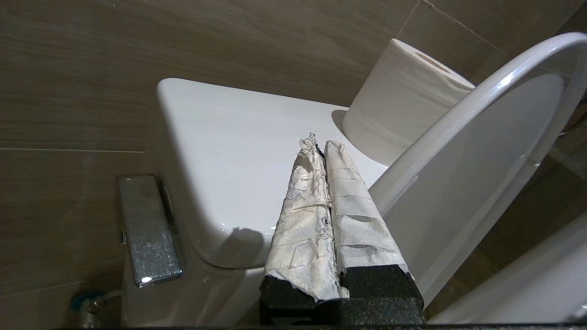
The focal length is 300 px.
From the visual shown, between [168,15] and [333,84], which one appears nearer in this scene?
[168,15]

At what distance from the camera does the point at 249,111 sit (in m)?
0.306

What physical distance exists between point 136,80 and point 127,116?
1.93 inches

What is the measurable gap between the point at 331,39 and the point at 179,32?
217 millimetres

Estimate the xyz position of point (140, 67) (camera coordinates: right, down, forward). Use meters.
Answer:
(-0.169, -0.113, 0.327)

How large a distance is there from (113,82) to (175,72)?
6.8 cm

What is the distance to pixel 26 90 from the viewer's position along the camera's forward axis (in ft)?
0.943

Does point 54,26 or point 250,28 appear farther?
point 250,28

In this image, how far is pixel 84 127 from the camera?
340mm

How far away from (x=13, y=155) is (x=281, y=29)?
340mm

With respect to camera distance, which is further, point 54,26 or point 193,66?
point 193,66

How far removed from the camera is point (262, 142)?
0.879ft

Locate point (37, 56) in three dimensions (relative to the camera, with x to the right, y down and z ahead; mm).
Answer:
(-236, -105, 273)

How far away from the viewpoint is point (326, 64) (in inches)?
18.34

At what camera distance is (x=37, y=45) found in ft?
0.877

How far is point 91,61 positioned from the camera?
29.9 centimetres

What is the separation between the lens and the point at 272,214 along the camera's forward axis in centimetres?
20.3
